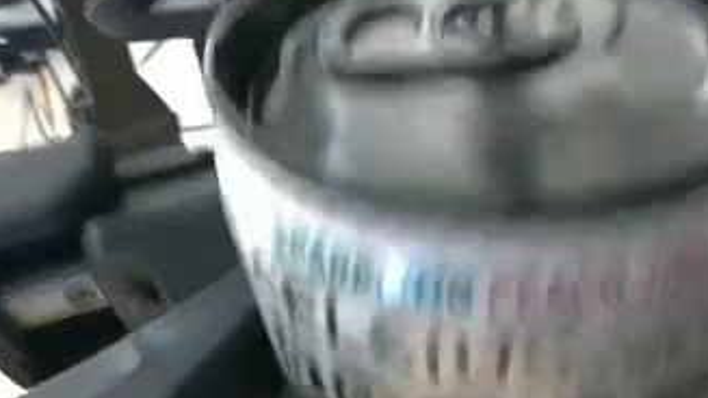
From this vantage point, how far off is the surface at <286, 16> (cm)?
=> That's 8.1 cm.
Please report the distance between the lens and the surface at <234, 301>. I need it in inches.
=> 3.4 in, roughly.
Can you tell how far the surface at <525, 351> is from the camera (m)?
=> The depth is 0.060 m.
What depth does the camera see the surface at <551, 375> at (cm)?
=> Roughly 6.1 cm from the viewpoint.
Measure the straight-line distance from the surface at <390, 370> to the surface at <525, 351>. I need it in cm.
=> About 1.3 cm apart.
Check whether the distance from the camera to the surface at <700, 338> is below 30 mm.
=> no
